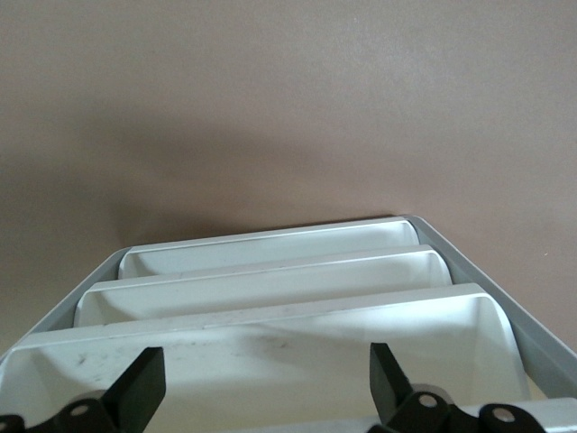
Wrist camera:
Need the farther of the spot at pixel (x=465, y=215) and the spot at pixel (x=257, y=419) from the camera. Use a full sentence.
Comparing the spot at pixel (x=465, y=215) with the spot at pixel (x=257, y=419), the object at greater depth is the spot at pixel (x=465, y=215).
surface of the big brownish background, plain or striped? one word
plain
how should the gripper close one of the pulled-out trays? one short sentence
Push gently on the middle of its front so it slides in straight.
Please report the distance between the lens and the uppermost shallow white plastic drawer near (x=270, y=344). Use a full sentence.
The z-distance from the camera to the uppermost shallow white plastic drawer near (x=270, y=344) is 182mm.
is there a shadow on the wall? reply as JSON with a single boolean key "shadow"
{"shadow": true}
